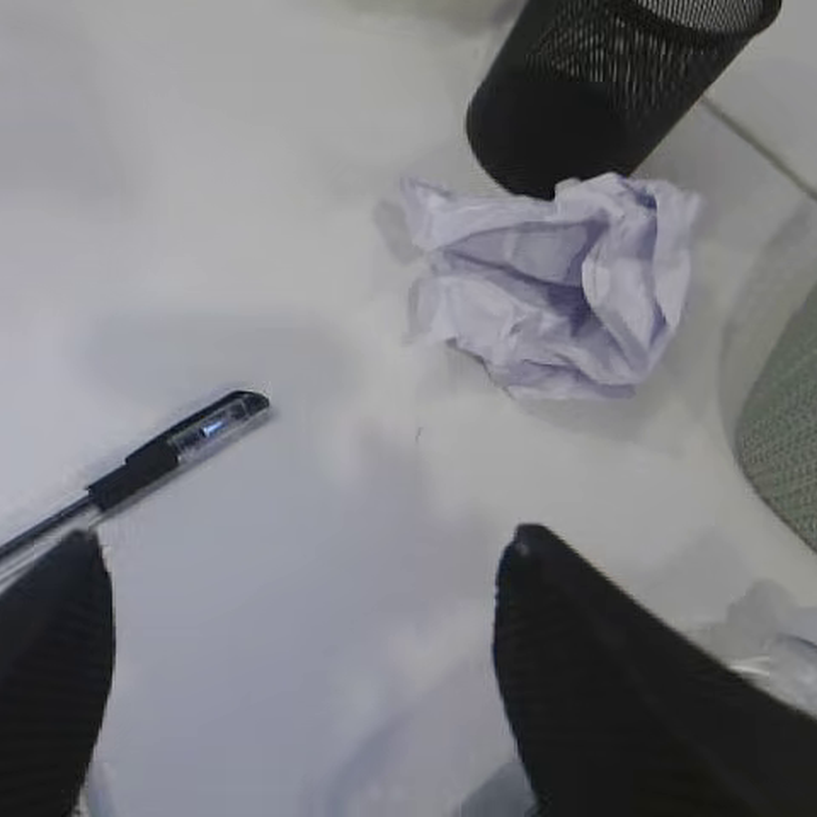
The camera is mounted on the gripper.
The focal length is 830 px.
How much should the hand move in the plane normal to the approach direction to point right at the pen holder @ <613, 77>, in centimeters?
The gripper should go 11.9 cm to the right and 4.5 cm up.
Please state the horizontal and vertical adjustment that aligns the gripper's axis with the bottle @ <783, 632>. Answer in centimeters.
Aligning the claw with the bottle @ <783, 632> in gripper coordinates takes 16.4 cm to the right and 12.2 cm down.
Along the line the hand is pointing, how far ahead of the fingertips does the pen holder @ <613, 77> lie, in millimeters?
Still 223 mm.
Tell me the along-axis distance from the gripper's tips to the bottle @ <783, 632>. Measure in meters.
Still 0.118 m.
